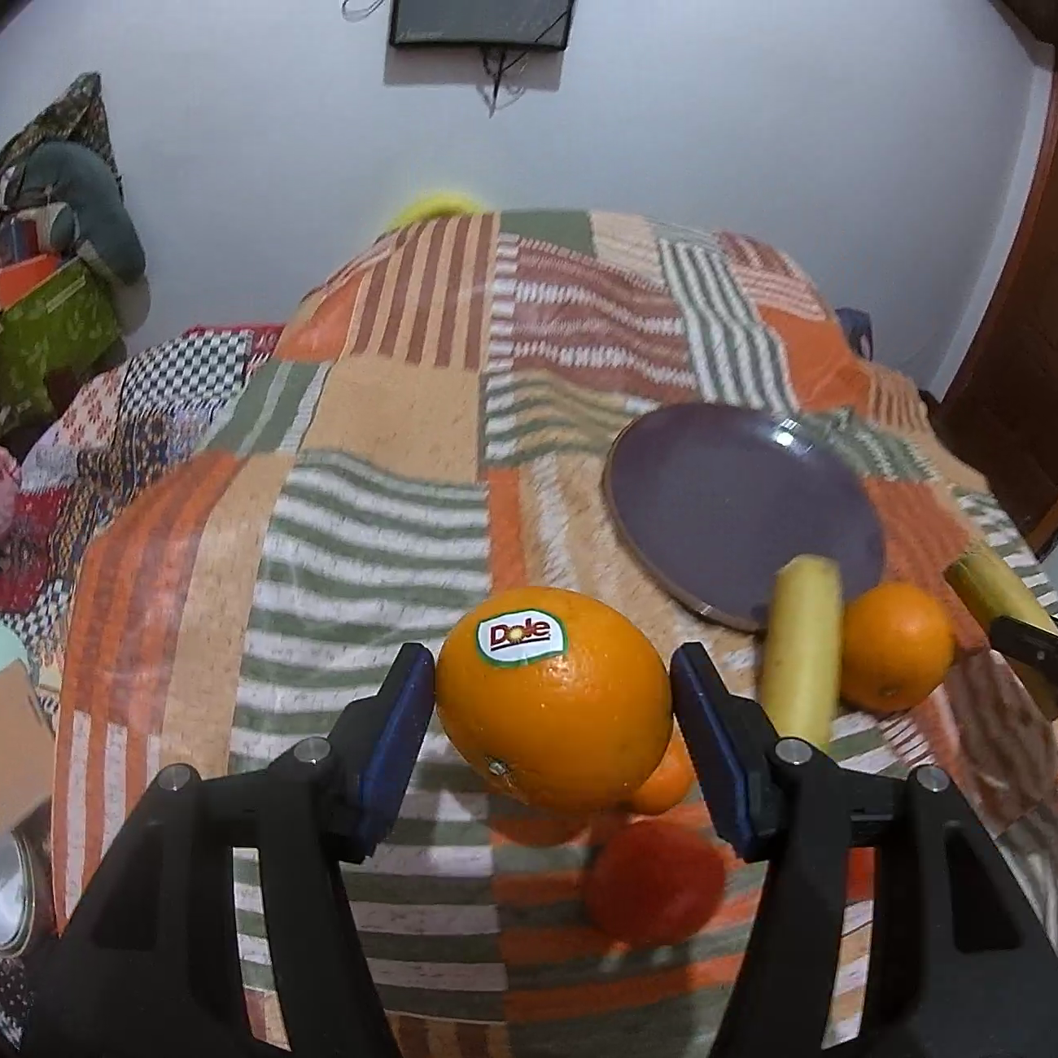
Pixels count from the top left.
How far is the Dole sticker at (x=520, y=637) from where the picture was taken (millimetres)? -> 101 millimetres
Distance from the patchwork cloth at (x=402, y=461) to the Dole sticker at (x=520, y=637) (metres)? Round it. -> 0.23 metres
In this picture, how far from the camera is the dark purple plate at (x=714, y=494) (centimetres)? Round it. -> 31 centimetres
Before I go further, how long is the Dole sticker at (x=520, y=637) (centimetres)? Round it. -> 2 centimetres
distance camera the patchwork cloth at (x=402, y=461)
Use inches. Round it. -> 12 inches
